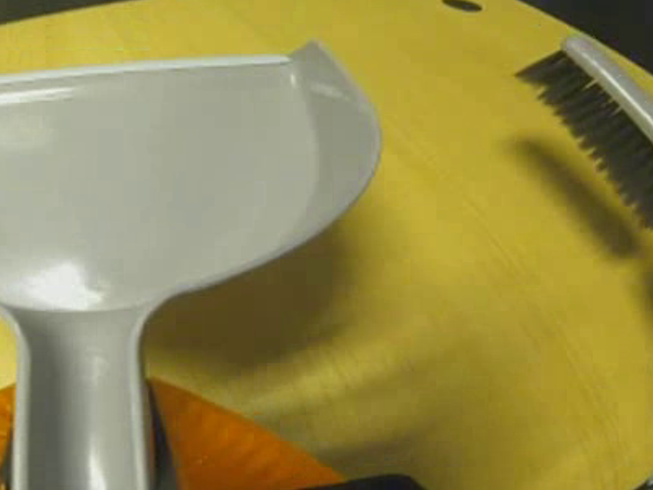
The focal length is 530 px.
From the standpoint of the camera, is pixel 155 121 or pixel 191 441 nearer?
pixel 191 441

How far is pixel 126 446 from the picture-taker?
0.331 feet

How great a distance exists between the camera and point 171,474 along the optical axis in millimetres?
91

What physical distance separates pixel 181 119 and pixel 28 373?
0.13m

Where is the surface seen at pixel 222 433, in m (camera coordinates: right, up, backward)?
(-0.020, -0.049, -0.111)

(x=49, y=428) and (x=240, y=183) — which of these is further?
(x=240, y=183)

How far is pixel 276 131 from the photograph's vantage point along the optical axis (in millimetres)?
202

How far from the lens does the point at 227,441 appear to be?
10.8 centimetres

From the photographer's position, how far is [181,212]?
0.580 ft

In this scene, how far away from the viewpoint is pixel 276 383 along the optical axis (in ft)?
0.78

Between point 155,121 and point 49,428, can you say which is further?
point 155,121

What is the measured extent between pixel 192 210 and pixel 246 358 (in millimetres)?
100

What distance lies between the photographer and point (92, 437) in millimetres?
103

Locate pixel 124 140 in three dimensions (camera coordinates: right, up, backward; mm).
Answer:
(-76, 45, -183)

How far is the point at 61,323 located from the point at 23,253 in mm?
51

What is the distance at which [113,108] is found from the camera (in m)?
0.19

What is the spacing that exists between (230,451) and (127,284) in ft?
0.26

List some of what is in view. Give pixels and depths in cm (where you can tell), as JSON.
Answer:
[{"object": "yellow wood-grain desktop", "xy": [487, 373]}, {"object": "grey plastic dustpan", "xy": [98, 176], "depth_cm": 17.4}]
